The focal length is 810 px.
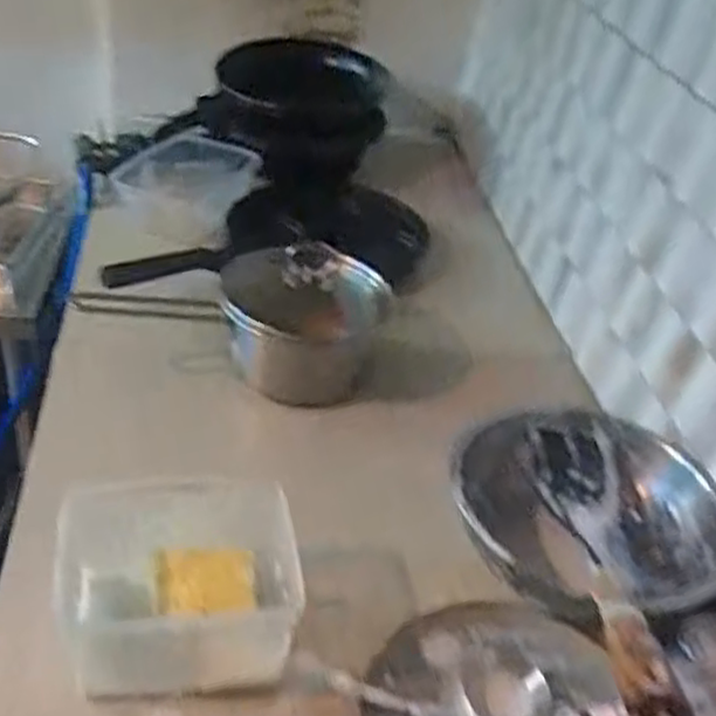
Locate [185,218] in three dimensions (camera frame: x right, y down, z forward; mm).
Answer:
(-235, -187, 1087)

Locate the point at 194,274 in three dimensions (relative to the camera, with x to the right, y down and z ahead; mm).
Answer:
(-187, -94, 909)

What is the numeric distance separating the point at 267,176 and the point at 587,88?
44.2cm

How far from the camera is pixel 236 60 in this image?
3.899 ft

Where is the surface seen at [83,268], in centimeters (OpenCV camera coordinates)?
(-38.3, -12.5, 110.2)

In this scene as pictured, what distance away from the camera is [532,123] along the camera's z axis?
1100 mm

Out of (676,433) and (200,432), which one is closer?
(676,433)

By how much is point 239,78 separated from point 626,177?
57.5cm

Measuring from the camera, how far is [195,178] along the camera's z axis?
1.12 m

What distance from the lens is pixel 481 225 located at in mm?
992

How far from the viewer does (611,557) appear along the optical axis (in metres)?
0.69

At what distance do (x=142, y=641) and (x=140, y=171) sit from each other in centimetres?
76.0

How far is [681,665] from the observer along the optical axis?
59.4cm

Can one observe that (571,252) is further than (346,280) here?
Yes

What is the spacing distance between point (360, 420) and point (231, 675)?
1.168ft

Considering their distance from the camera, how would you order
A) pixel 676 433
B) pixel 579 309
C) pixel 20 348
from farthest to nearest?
pixel 20 348
pixel 579 309
pixel 676 433

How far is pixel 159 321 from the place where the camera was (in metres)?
0.81

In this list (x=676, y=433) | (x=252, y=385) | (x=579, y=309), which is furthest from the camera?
(x=579, y=309)

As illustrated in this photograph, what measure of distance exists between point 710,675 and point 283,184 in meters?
0.86

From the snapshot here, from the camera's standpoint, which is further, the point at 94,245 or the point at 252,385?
the point at 94,245

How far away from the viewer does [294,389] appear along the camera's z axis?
0.83 m

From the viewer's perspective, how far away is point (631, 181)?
0.87 meters

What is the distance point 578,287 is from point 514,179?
0.22 metres
